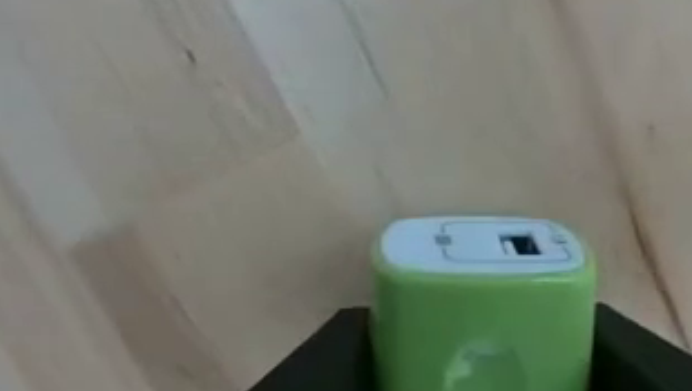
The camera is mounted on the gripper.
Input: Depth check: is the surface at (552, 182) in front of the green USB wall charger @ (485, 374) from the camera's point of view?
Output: No
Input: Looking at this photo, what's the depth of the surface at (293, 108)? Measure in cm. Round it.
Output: 11cm
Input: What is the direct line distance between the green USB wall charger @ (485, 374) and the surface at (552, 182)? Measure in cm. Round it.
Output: 4cm
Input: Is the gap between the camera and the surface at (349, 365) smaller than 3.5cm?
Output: No
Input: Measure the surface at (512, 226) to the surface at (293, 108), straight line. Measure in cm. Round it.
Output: 4cm
